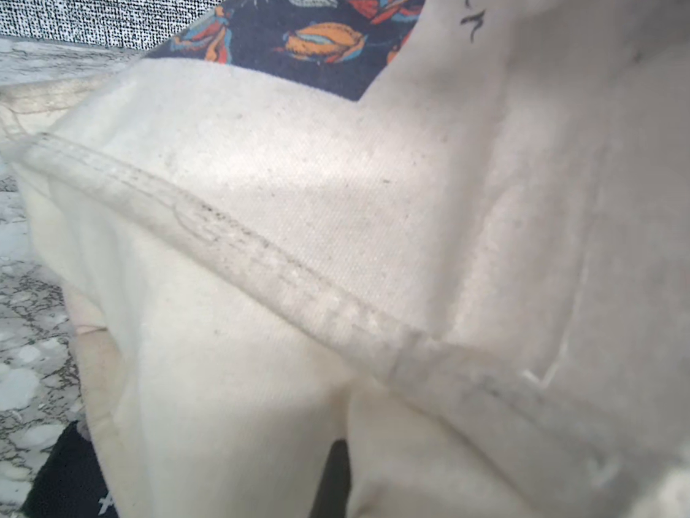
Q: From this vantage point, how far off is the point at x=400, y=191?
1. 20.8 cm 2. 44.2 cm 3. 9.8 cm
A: 3
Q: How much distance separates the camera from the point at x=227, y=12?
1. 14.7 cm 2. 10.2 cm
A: 1
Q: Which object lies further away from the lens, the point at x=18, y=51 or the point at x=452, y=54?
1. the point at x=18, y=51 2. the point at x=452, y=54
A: 1
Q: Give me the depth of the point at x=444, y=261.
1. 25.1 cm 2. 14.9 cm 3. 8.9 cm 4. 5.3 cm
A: 3
